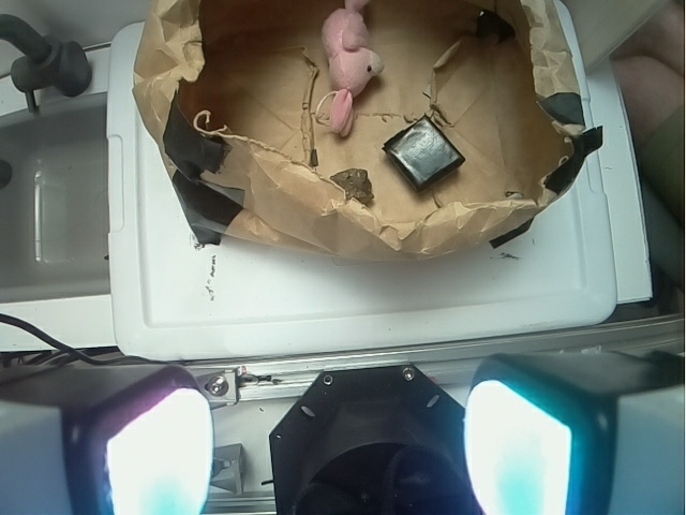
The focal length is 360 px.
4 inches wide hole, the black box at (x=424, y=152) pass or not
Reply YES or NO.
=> YES.
